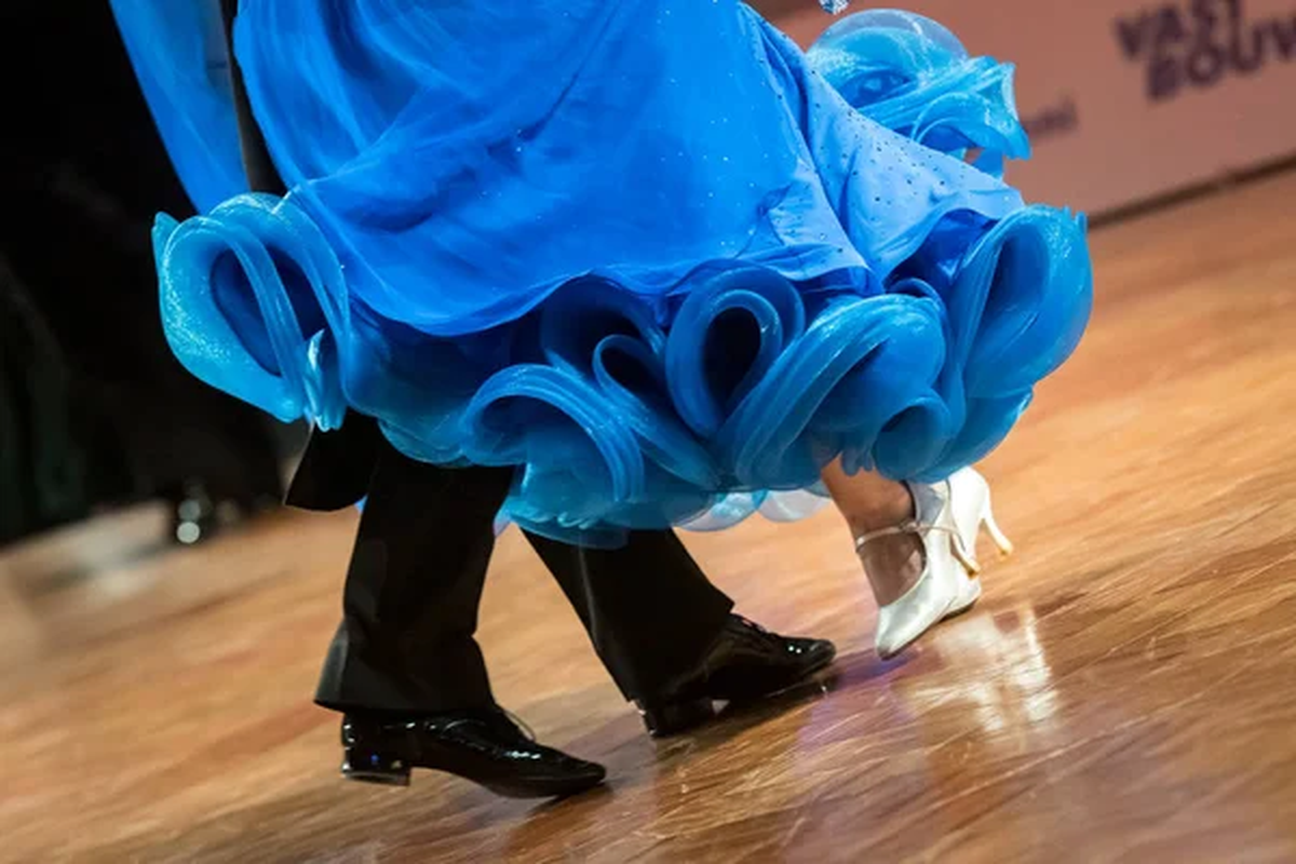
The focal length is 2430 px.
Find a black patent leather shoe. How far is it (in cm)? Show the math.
Pixel: (463, 754)
Opposite edges: (342, 739), (605, 772)
Apparent size = sqrt((605 - 342)**2 + (772 - 739)**2) = 265 px
Actual size ~ 28.0 cm
Depth = focal length * actual size / apparent size = 2430 * 28.0 / 265 = 256.8 cm
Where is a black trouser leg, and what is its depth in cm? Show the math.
Pixel: (415, 592)
Opposite edges: (389, 711), (443, 469)
Apparent size = sqrt((443 - 389)**2 + (711 - 469)**2) = 248 px
Actual size ~ 26.0 cm
Depth = focal length * actual size / apparent size = 2430 * 26.0 / 248 = 254.8 cm
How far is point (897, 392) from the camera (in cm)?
238.5
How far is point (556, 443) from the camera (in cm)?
237.0
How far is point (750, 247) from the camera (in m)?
2.400
